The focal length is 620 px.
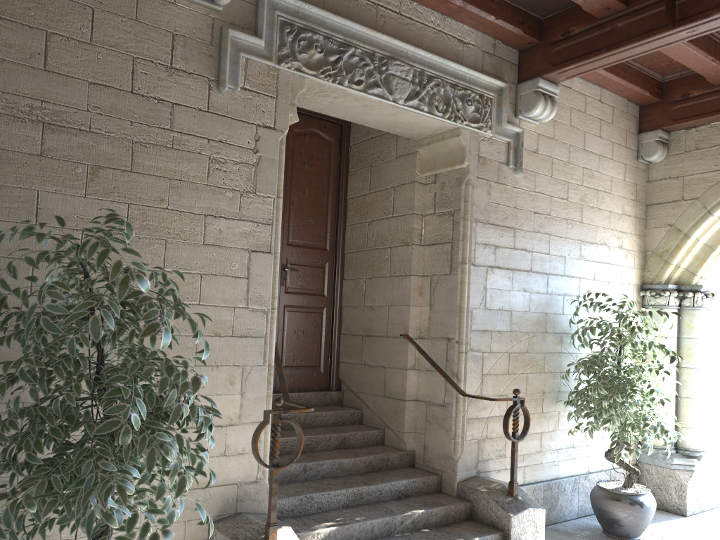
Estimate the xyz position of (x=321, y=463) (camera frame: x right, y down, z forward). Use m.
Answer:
(-0.22, 0.95, 3.62)

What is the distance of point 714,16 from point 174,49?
2.64 metres

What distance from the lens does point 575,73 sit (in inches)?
153

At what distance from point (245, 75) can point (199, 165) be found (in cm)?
51

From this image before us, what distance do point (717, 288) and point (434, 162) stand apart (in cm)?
263

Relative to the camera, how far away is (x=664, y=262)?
4895 millimetres

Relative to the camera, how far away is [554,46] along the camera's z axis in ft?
12.7

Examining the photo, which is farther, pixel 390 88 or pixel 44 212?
pixel 390 88

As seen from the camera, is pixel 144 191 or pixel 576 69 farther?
pixel 576 69

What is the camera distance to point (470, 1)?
357cm

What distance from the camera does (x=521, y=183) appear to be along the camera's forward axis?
4.12 meters

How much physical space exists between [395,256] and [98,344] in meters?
2.51

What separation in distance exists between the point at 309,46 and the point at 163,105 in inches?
33.5

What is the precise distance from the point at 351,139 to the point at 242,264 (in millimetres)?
2130

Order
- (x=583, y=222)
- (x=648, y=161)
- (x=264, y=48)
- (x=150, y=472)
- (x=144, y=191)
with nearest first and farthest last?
(x=150, y=472), (x=144, y=191), (x=264, y=48), (x=583, y=222), (x=648, y=161)

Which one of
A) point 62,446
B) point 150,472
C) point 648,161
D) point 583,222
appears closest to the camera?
point 150,472

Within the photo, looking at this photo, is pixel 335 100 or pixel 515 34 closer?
pixel 335 100

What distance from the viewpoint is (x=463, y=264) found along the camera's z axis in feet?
12.5

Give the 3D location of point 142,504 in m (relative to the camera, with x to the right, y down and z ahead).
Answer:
(-0.66, 0.62, 1.88)

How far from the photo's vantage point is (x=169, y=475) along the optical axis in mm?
1863

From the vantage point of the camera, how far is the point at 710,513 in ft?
15.5

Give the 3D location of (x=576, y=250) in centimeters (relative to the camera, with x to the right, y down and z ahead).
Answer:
(155, -35, 448)

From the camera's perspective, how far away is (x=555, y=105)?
4.03m
